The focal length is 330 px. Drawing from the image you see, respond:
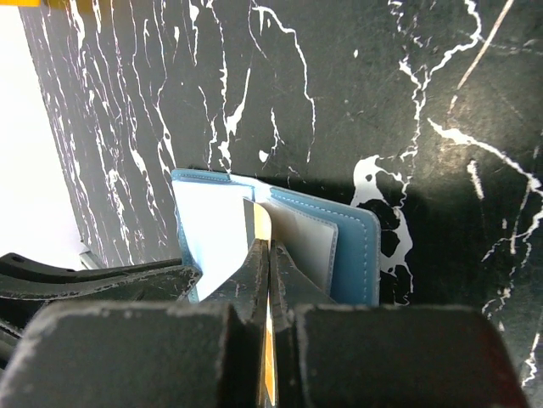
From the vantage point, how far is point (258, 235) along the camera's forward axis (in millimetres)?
161

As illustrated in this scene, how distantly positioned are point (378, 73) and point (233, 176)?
94mm

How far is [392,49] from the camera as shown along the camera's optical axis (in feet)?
0.33

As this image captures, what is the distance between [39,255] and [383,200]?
61.0 centimetres

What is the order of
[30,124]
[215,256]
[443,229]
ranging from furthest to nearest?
[30,124] > [215,256] > [443,229]

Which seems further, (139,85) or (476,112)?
(139,85)

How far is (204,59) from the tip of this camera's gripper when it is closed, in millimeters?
104

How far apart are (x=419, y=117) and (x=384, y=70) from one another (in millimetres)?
19

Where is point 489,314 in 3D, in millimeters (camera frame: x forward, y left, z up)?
(101, -66, -33)

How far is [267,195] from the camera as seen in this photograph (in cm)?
15.2

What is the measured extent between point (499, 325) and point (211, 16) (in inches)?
6.72

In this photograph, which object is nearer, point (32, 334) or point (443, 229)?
point (32, 334)

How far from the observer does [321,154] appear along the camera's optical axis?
0.433 ft

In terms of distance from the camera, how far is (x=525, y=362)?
97 millimetres

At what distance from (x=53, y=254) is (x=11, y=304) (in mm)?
448

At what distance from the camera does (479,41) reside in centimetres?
8.4

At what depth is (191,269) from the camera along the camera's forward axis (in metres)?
0.22

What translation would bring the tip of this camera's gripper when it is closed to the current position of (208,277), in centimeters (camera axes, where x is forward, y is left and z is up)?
(6.8, 4.2, -2.6)

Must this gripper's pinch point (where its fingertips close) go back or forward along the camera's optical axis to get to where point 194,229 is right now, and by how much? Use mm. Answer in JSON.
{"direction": "forward", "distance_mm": 58}

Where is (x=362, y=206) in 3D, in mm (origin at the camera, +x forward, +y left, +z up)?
(124, -33, 0)

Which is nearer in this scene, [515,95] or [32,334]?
[32,334]

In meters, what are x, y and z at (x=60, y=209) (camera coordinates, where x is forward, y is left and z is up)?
(0.547, 0.356, -0.003)

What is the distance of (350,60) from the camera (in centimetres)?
11.2

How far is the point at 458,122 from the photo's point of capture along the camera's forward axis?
9.3cm

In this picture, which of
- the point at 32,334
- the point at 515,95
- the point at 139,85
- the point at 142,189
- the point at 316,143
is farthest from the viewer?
the point at 142,189

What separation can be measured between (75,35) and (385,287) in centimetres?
34.5

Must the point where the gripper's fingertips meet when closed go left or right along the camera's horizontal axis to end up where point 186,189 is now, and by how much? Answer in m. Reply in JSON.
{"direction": "left", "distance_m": 0.052}
